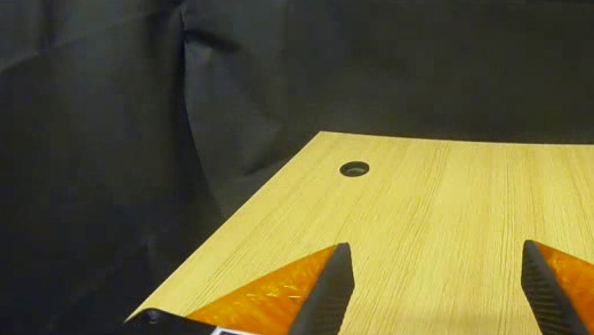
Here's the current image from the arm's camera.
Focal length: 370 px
depth order the spot at pixel (592, 25) vs the spot at pixel (142, 213) - farther: the spot at pixel (142, 213)
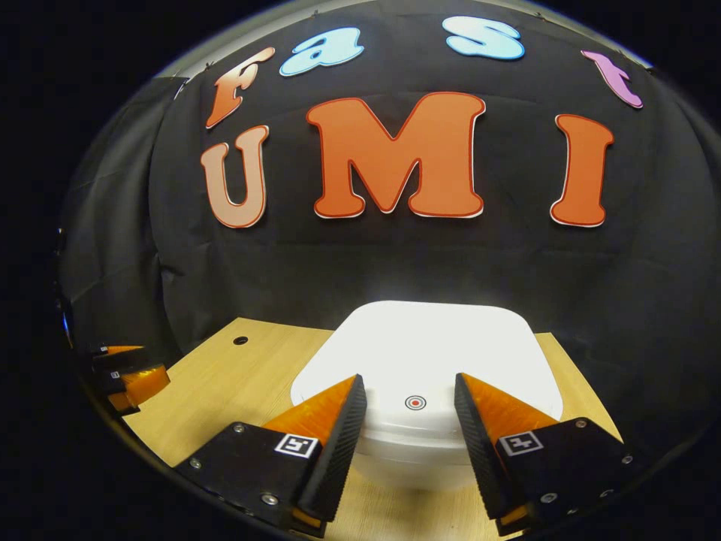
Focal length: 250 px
depth order the spot at pixel (511, 109) vs the spot at pixel (426, 288) - farther: the spot at pixel (426, 288)
